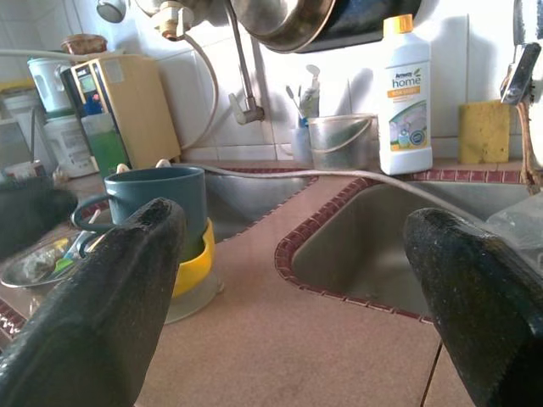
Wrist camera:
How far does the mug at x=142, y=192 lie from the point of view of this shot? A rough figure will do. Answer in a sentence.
It's 261mm away.

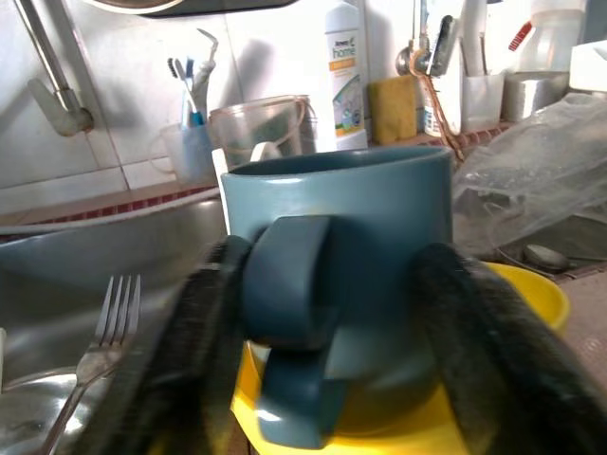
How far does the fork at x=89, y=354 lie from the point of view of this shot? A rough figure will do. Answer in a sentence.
It's 188mm away.

